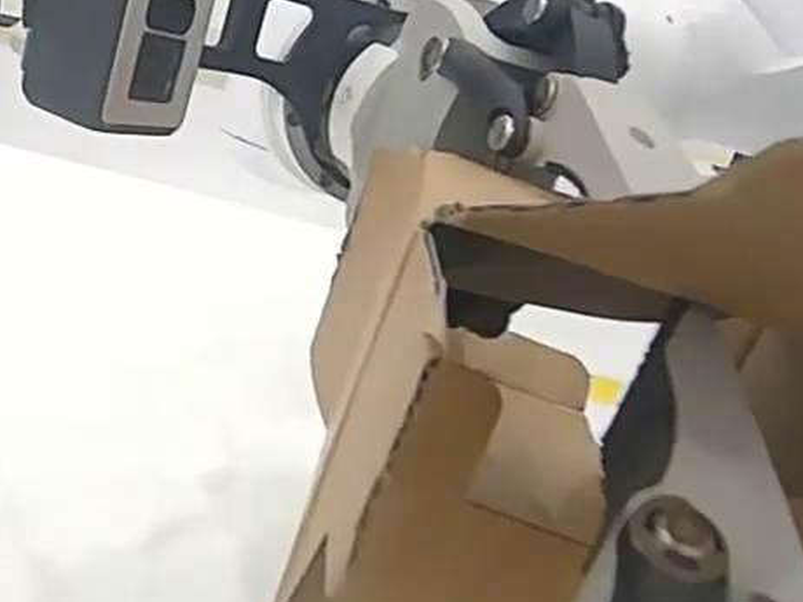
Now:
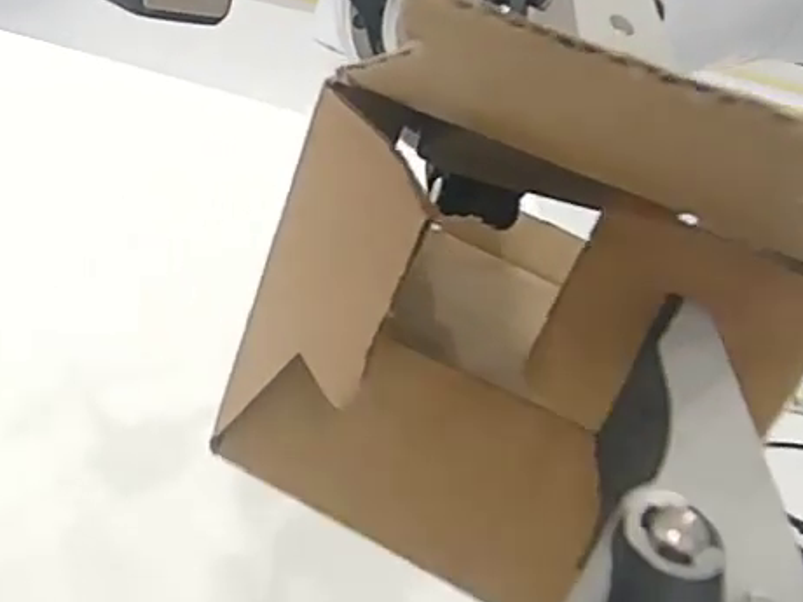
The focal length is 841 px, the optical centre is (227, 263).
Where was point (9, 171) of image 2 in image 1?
out of view
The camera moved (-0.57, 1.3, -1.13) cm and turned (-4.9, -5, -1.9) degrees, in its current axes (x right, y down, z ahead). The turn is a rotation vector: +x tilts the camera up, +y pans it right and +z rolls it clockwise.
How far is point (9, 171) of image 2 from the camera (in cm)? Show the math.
Same point in image 1: out of view, so can't triangulate
Depth ≈ 55.9 cm
